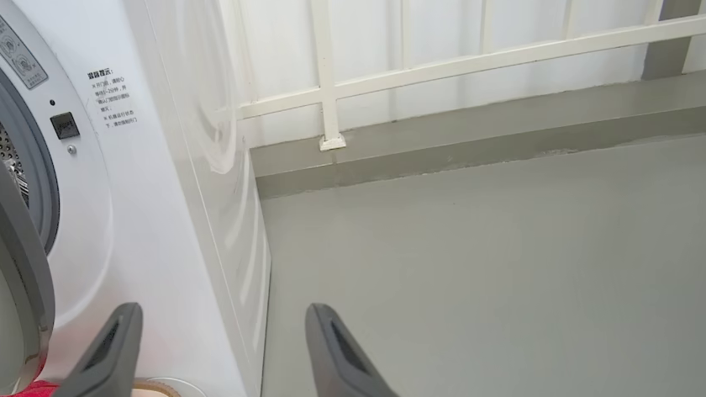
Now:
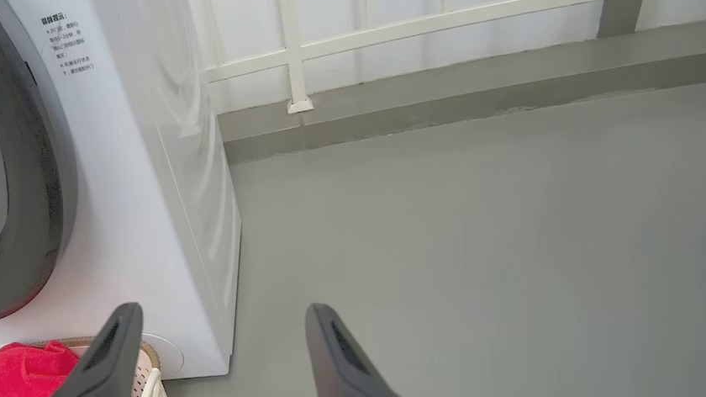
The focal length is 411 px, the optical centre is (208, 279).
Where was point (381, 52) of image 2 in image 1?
[416, 91]
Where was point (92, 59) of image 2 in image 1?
[135, 112]
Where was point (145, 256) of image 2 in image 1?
[177, 302]
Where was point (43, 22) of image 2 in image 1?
[89, 76]
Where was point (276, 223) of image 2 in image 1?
[306, 262]
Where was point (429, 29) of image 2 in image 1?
[466, 69]
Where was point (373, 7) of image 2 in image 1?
[409, 48]
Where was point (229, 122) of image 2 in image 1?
[261, 157]
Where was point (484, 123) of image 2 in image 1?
[524, 164]
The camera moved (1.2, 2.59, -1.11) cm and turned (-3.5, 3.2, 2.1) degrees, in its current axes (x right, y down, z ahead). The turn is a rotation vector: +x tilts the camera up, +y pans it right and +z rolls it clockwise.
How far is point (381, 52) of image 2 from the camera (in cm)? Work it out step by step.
In image 1: (416, 91)
Lens distortion: small
Without the rotation = (416, 91) rotated by (3.5, -3.2, -2.1) degrees = (386, 58)
Disparity in y = 58 - 52 = 6 px, too small to triangulate
Estimated depth ~ 121.6 cm
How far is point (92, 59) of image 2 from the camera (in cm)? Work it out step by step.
In image 1: (135, 112)
Lens distortion: small
Without the rotation = (135, 112) rotated by (3.5, -3.2, -2.1) degrees = (102, 83)
Disparity in y = 83 - 59 = 24 px
Pixels from centre = 83 - 279 = -196 px
Depth = (focal length * move down - pixels from centre * move ahead) / disparity = (411 * 2.59 - (-196) * (-1.11)) / 24 = (1064.49 - 217.56) / 24 = 846.93 / 24 = 35.3 cm
